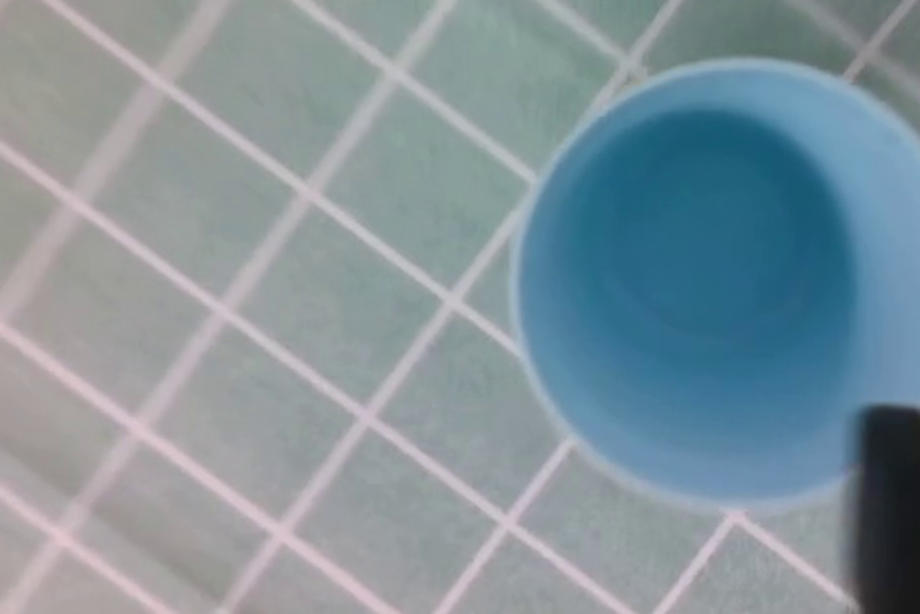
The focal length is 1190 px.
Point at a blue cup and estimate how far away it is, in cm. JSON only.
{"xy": [741, 275], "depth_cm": 31.3}
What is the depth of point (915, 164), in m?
0.233
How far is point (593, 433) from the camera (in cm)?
22.8
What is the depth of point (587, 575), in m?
0.332
